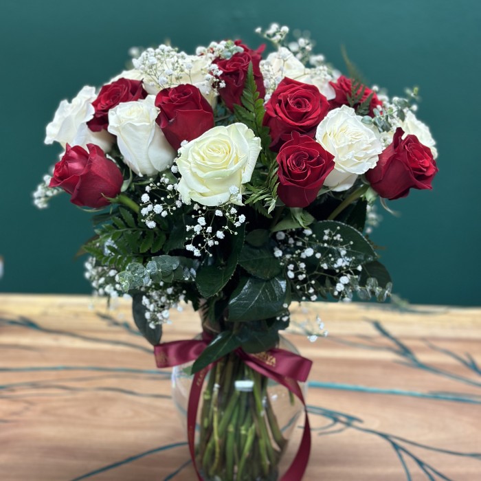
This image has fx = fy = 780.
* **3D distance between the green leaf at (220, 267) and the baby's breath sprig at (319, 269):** 8.5 cm
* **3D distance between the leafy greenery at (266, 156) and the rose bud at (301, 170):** 5.2 cm
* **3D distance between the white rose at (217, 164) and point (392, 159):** 13.8 cm
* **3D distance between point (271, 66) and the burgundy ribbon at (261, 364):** 26.6 cm
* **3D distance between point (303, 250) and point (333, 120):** 11.4 cm
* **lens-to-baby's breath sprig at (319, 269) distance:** 66.2 cm
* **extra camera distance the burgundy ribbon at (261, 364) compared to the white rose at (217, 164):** 12.9 cm
